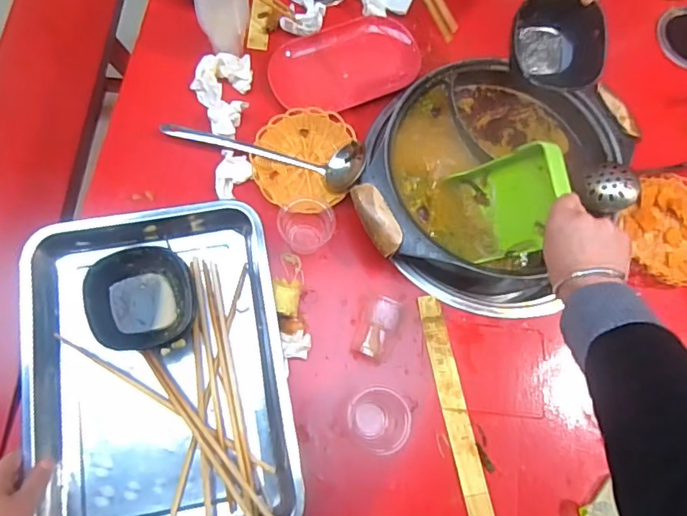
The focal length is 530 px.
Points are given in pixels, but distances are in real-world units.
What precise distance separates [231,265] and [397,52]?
39.7 centimetres

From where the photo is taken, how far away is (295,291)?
0.639 metres

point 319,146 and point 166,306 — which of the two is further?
point 319,146

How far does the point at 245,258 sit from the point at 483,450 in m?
0.366

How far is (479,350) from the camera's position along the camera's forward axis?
2.223ft

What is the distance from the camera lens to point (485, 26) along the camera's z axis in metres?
0.814

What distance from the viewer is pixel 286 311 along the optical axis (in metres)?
0.631

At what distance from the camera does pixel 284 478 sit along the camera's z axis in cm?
59.8

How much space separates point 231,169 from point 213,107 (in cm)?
9.3

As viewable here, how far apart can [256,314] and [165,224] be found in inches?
6.75

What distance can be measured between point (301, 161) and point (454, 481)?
1.432 ft

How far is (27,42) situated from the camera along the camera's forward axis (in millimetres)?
1011

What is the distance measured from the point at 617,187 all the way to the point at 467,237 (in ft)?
0.613

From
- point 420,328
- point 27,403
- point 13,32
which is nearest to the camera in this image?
point 27,403

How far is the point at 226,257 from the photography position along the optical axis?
665 millimetres

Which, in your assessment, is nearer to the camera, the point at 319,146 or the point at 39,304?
the point at 39,304

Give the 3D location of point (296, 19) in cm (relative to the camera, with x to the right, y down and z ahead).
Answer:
(-6.8, -33.5, 72.2)

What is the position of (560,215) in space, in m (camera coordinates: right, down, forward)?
(0.211, -0.043, 0.533)

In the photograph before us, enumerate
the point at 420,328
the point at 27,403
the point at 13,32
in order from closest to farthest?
the point at 27,403 < the point at 420,328 < the point at 13,32

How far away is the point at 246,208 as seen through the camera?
0.649m

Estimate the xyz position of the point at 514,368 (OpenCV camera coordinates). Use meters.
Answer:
(0.208, 0.135, 0.676)

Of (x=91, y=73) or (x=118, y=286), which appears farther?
(x=91, y=73)

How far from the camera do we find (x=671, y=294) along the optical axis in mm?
725
